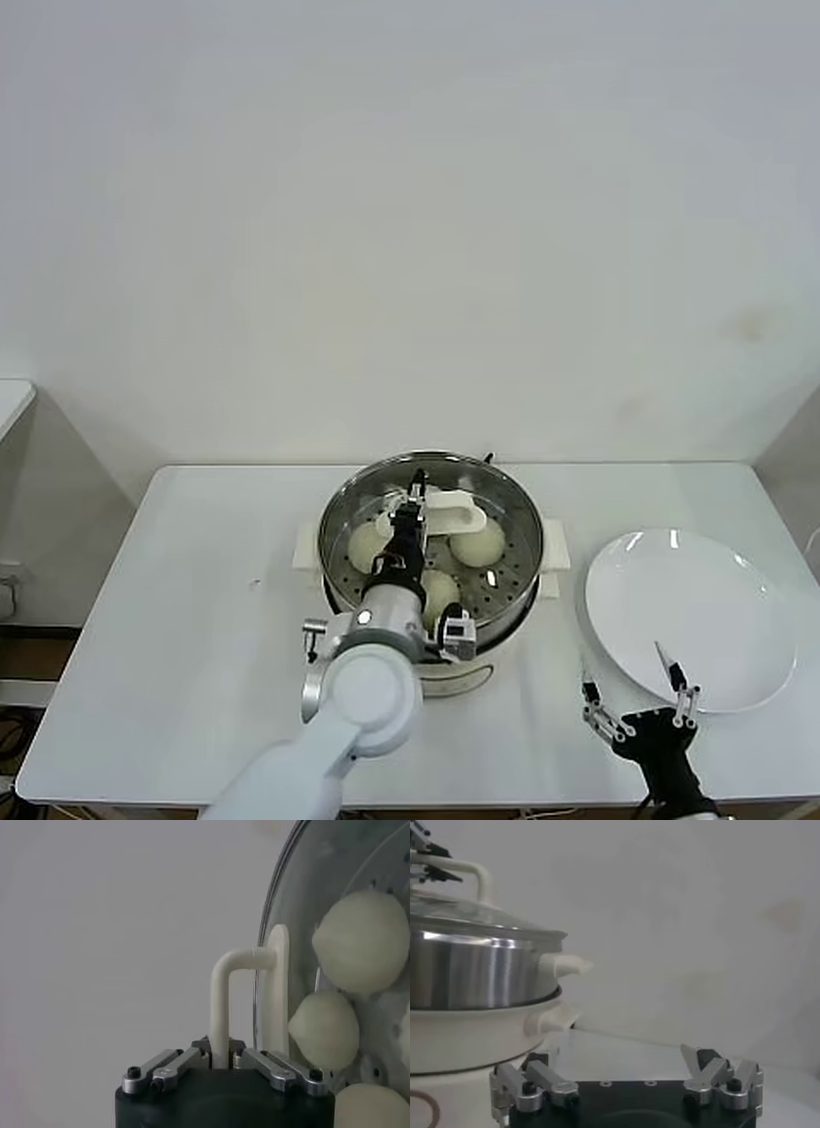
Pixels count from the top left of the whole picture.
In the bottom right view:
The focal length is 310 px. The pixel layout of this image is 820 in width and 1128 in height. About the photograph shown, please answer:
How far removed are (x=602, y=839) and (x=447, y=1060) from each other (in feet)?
1.839

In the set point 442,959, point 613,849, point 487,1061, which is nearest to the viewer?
point 442,959

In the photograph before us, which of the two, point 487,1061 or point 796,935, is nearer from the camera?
point 487,1061

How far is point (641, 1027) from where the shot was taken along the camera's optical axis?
0.703 m

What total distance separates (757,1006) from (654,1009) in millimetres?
215

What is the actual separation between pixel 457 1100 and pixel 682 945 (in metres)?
0.513

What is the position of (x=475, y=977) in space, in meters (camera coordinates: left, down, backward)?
(0.118, 0.003, -0.262)

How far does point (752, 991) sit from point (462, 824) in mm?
736

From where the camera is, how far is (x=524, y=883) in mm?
700

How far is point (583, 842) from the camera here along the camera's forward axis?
680 millimetres

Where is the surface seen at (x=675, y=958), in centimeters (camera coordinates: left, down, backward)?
(-12.9, -3.3, -67.3)

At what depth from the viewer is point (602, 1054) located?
597 millimetres

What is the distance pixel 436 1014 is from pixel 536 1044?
11.5 centimetres

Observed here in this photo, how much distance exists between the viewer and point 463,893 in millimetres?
715

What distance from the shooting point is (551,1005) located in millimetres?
341

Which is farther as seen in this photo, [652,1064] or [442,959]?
[652,1064]

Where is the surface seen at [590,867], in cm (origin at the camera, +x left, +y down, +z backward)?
(5.4, -23.3, -68.3)

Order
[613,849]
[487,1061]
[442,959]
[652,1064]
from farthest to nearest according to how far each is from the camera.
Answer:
[613,849]
[652,1064]
[487,1061]
[442,959]

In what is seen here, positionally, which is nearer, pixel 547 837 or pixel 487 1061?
pixel 487 1061

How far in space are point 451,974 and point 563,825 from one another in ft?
1.767

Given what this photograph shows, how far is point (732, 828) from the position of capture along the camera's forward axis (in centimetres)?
62.7

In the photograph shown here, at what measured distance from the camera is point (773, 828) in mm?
618

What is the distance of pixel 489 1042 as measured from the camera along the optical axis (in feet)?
0.939
